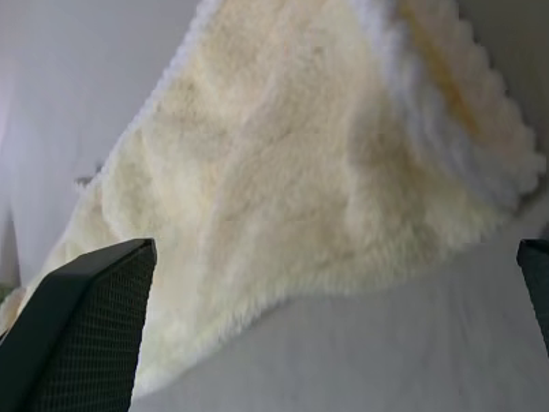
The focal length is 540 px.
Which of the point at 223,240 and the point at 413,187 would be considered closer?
the point at 413,187

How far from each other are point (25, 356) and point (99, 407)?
0.055 ft

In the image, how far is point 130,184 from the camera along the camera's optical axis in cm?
22.2

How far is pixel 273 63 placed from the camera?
131 millimetres

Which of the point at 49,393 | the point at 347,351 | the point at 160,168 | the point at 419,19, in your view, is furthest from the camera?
the point at 160,168

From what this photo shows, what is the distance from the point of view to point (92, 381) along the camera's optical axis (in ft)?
0.234

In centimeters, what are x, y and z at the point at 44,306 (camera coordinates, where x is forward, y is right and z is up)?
(6.9, -3.0, -1.3)

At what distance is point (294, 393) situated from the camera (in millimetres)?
162

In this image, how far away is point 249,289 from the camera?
0.140m

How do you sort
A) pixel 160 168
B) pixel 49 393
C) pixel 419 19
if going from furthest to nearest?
pixel 160 168 → pixel 419 19 → pixel 49 393

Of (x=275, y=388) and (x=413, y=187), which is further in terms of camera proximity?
(x=275, y=388)

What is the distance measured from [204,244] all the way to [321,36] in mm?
68

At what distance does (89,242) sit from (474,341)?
18.7cm

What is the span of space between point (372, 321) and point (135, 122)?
0.132 m

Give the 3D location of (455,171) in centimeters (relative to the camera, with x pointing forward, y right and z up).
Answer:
(8.9, 3.0, 0.6)

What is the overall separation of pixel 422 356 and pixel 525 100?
0.061m

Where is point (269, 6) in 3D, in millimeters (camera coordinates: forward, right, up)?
(133, -1, 50)

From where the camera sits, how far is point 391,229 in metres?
0.097

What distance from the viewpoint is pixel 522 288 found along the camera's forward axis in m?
0.097

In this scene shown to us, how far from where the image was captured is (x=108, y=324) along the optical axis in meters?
0.077

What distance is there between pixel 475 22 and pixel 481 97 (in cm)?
1.6

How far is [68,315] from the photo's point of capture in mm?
66

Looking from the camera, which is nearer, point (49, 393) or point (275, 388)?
point (49, 393)
